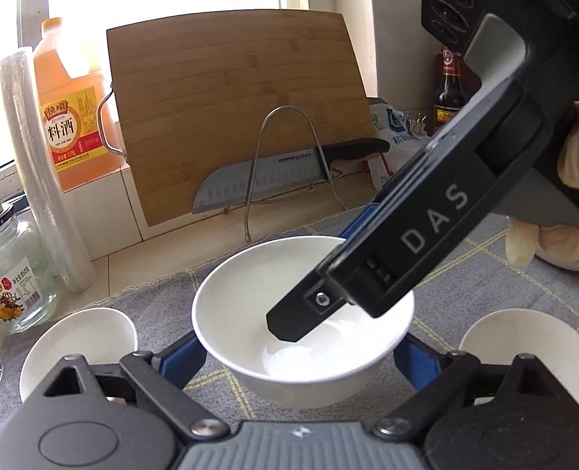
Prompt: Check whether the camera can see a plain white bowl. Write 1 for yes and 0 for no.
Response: 1

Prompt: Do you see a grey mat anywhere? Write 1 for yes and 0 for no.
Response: 1

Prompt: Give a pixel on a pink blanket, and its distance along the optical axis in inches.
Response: I can't spot any pink blanket.

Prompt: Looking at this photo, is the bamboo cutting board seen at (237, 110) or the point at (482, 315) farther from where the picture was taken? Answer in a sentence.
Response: Of the bamboo cutting board seen at (237, 110) and the point at (482, 315), the one with the larger depth is the bamboo cutting board seen at (237, 110).

